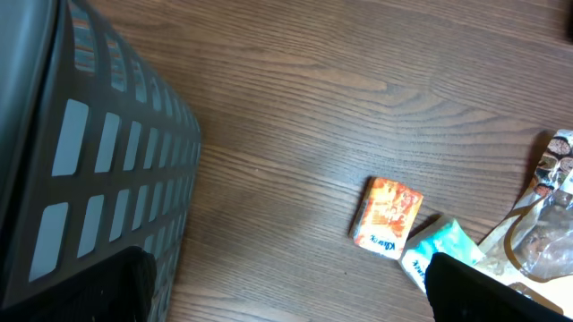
Query: Camera-to-orange pack near (387, 214) range? No need to be exact.
Result: about 31 centimeters
Query: Relative to my fingertips, how far to the side is the orange pack near (387, 214)? No need to be exact.
Result: 10 centimeters to the right
Query: Which way should the end effector shift to line up with the black slotted basket near (100, 141), left or right?
Result: left
Query: how far forward must the claw go to be level with the black slotted basket near (100, 141)
No need to be exact.
Result: about 4 centimeters
